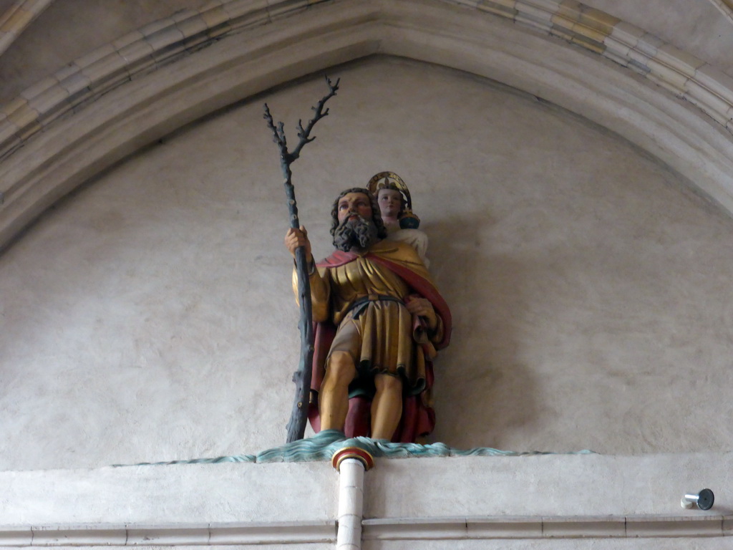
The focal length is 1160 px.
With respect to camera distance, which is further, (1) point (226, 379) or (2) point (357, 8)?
(2) point (357, 8)

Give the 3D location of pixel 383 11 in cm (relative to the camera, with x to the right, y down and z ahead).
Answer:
(12, -183, 805)

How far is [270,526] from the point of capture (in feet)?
14.4

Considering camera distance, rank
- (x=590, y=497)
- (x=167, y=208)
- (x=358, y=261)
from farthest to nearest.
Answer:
(x=167, y=208)
(x=358, y=261)
(x=590, y=497)

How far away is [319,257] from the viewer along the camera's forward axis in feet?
23.0

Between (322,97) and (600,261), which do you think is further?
(322,97)

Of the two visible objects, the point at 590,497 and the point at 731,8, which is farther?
the point at 731,8

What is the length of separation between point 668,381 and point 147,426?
275cm

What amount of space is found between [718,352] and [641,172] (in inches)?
60.1

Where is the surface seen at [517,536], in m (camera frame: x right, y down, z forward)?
(0.56, 0.97, 4.30)

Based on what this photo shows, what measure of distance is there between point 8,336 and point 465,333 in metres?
2.66

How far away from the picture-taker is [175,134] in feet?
26.0

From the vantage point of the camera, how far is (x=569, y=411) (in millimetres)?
5949

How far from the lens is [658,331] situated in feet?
20.7

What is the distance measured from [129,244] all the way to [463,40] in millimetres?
2630

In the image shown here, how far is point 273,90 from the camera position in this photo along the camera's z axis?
8.16 m

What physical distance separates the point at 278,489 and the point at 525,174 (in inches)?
134

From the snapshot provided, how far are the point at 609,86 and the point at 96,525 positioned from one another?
4.48 meters

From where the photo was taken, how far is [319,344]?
6.05m

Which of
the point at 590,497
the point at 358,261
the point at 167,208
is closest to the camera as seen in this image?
the point at 590,497

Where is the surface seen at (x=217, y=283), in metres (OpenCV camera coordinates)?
(-0.89, 0.05, 6.91)

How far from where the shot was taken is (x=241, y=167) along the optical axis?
25.1 ft

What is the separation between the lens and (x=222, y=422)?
6137 mm
